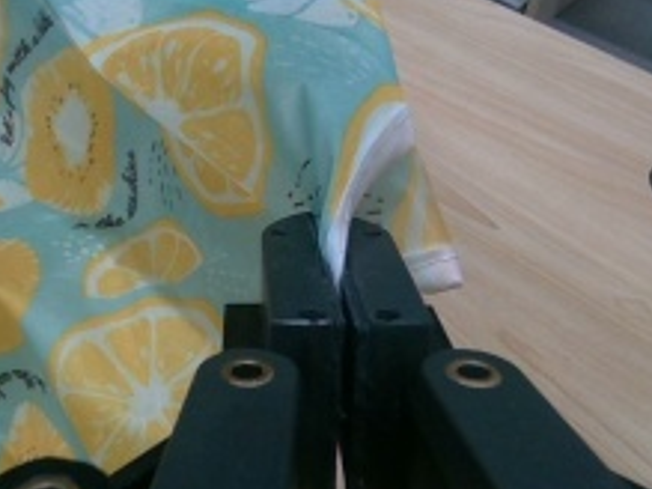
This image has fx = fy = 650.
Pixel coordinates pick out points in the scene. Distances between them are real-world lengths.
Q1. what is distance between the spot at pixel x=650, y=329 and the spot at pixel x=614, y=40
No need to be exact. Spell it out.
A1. one thousand three hundred seventy-five millimetres

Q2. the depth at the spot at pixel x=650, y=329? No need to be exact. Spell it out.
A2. three hundred six millimetres

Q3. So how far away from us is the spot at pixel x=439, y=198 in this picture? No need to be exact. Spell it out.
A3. three hundred forty-nine millimetres

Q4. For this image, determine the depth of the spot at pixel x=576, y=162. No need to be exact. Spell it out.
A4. three hundred seventy-six millimetres

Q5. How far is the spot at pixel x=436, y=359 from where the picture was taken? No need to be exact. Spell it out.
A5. seventy-four millimetres

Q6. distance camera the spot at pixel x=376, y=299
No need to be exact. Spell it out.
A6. eighty-five millimetres

